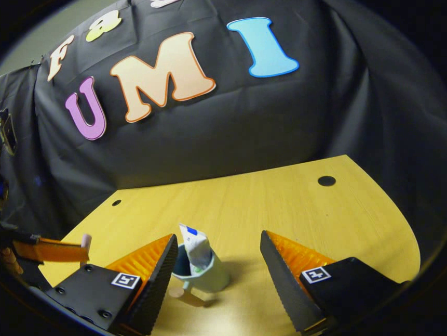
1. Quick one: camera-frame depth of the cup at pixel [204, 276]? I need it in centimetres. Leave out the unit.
16
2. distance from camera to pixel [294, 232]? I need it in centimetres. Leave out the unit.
27
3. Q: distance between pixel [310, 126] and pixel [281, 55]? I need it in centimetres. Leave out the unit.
29
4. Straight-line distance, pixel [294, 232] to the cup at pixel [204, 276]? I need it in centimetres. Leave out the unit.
19
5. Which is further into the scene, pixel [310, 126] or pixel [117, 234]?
pixel [310, 126]
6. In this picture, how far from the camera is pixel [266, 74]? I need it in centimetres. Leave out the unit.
44
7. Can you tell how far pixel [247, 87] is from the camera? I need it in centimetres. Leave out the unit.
47
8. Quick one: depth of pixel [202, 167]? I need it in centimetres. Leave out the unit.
61
